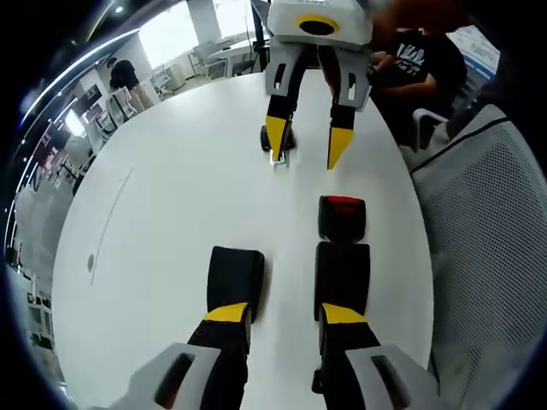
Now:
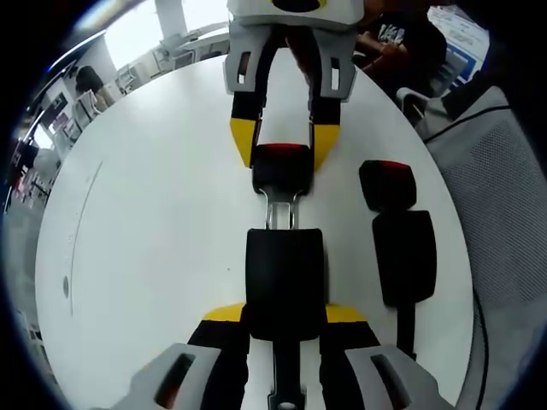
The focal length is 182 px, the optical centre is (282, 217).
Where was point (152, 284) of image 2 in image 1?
[157, 268]
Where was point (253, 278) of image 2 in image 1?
[212, 272]
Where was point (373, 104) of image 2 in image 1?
[365, 132]
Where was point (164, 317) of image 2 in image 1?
[161, 292]
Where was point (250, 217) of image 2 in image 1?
[228, 231]
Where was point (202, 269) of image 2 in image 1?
[191, 263]
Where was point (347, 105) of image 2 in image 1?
hidden
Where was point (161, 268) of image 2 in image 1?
[166, 258]
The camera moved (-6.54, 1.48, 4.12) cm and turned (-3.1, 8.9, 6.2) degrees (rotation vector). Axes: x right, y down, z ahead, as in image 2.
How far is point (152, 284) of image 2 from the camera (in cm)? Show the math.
In image 1: (157, 268)
Lens distortion: too large to triangulate
Depth ~ 13.1 cm
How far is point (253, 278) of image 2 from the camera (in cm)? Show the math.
In image 1: (212, 272)
Lens distortion: too large to triangulate
Depth ~ 10.6 cm
